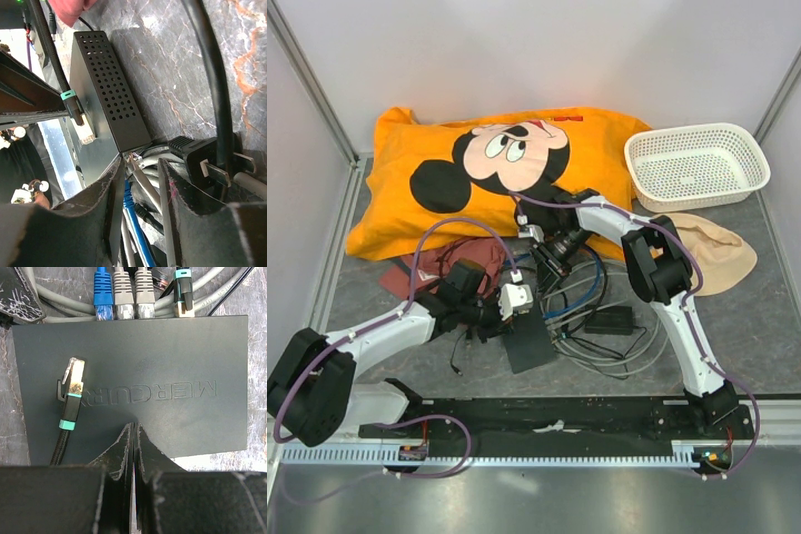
Prompt: Compute the depth of the surface at (x=219, y=182) in camera coordinates. (Unit: mm)
Response: 92mm

Prompt: Compute the depth of the black power plug near (x=202, y=161) in camera coordinates. (Unit: mm)
Response: 97mm

Prompt: Compute the depth of the surface at (x=260, y=47) in camera coordinates. (Unit: mm)
Response: 80mm

